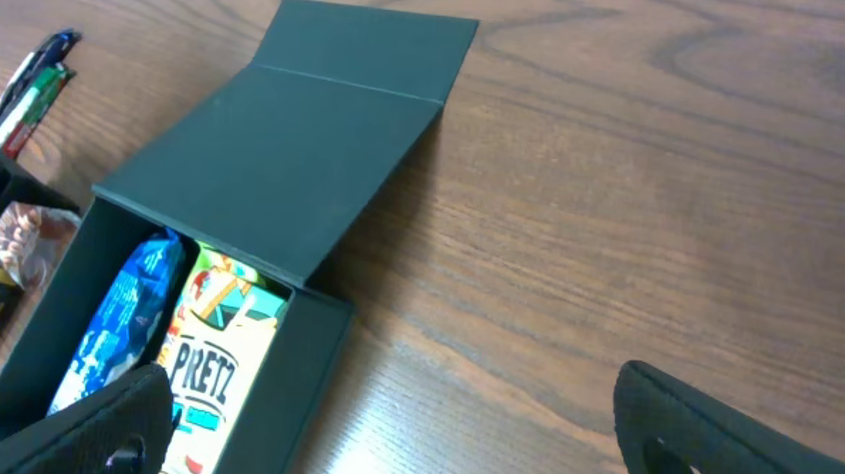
**Question:** With y growing downward, would a filter keeping objects whose y is greater than the y of the blue pack keep the lid?
**Answer:** no

**Question:** If the picture were rotated 90 degrees to the right, would the lid sit below or above the blue pack?
**Answer:** below

**Question:** Would a block dropped immediately to the image-right of the blue pack crowd the space between the blue pack and the lid?
**Answer:** yes

**Question:** Scanning this photo from top to bottom, which of the lid or the blue pack do you reach last?
**Answer:** the blue pack

